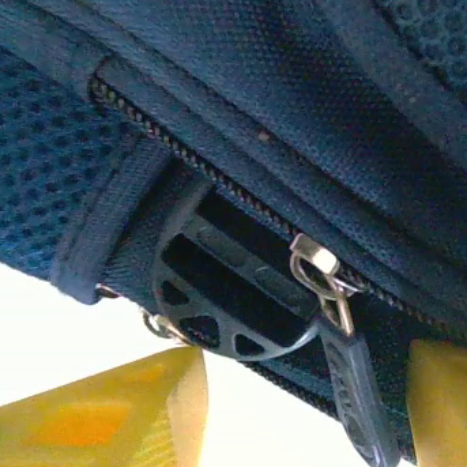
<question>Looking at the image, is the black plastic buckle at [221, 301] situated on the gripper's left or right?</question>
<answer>left</answer>
